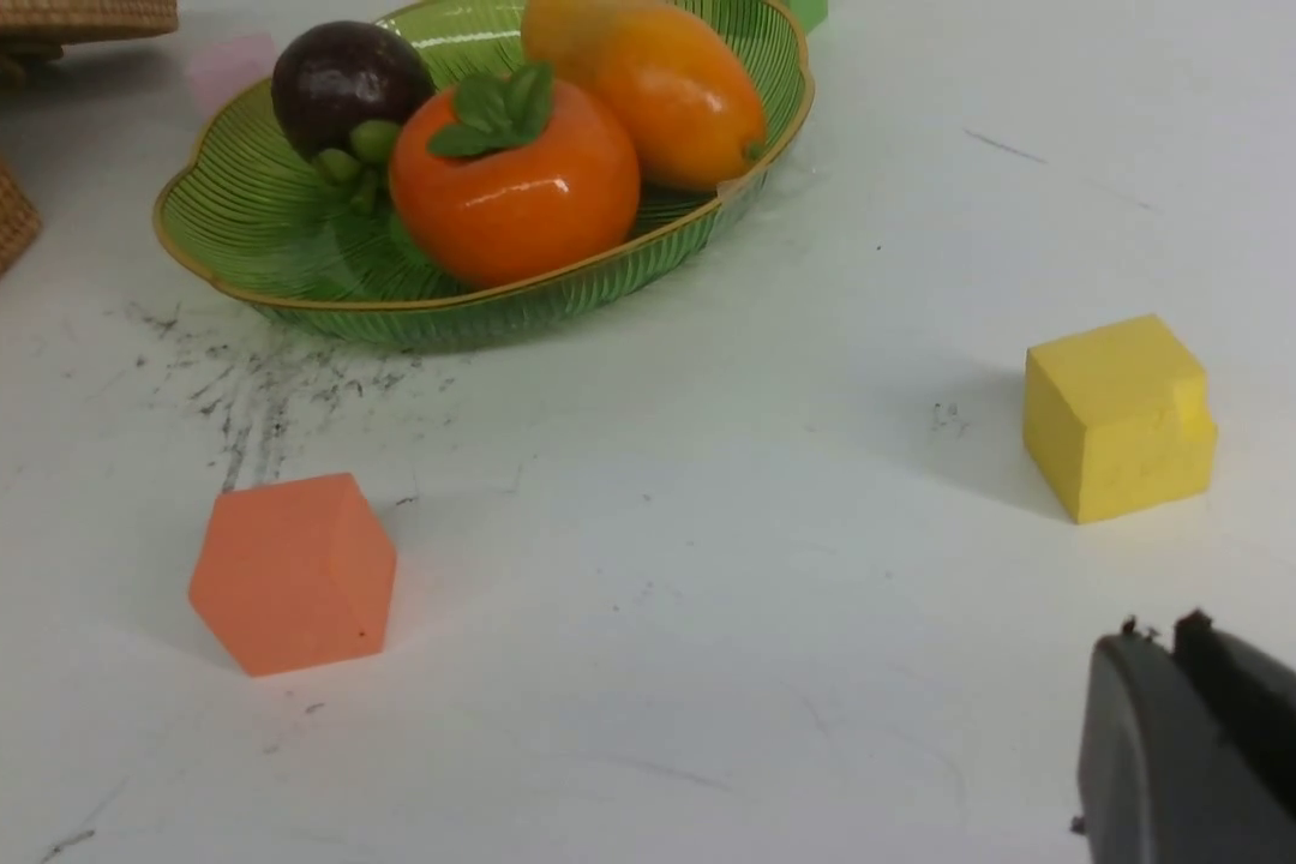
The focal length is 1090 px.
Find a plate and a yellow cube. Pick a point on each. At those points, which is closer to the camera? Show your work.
Plate: pixel (304, 257), depth ≈ 41.4 cm
Yellow cube: pixel (1117, 415), depth ≈ 25.6 cm
Compare the depths: 25.6 < 41.4
Closer to the camera: yellow cube
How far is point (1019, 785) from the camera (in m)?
0.232
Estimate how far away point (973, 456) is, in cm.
30.3
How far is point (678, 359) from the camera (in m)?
0.350
